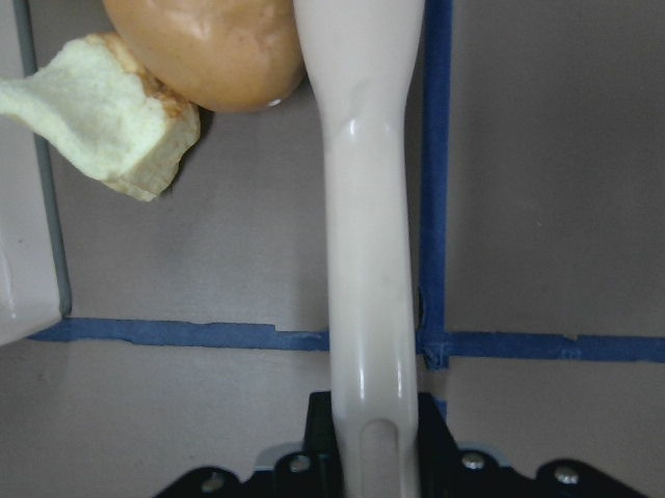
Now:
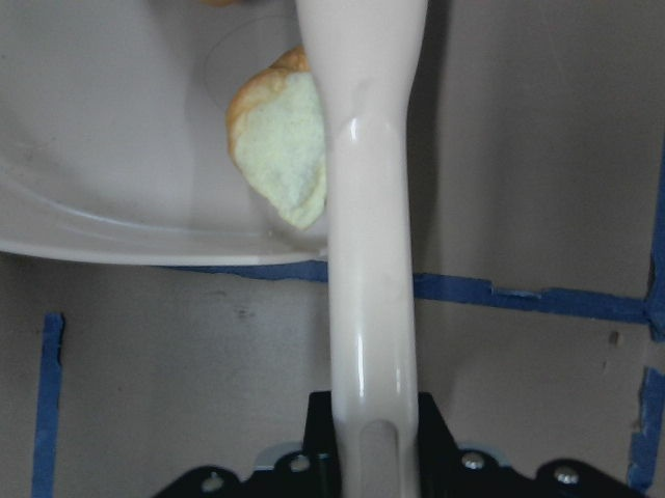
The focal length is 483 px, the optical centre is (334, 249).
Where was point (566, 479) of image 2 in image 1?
on the gripper
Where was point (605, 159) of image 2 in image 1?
hidden
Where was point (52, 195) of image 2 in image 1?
out of view
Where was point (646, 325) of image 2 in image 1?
hidden
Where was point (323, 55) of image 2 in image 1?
moved
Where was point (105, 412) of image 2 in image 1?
out of view
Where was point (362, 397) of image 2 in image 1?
moved
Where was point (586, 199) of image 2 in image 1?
hidden
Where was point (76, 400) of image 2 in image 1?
out of view
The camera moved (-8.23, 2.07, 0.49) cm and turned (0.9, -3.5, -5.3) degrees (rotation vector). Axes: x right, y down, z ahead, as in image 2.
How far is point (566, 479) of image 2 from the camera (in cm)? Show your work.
Same point in image 1: it moves with the camera, so can't triangulate
Depth ~ 10.2 cm
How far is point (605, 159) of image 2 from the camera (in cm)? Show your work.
Same point in image 1: hidden, so can't triangulate
Depth ~ 18.0 cm
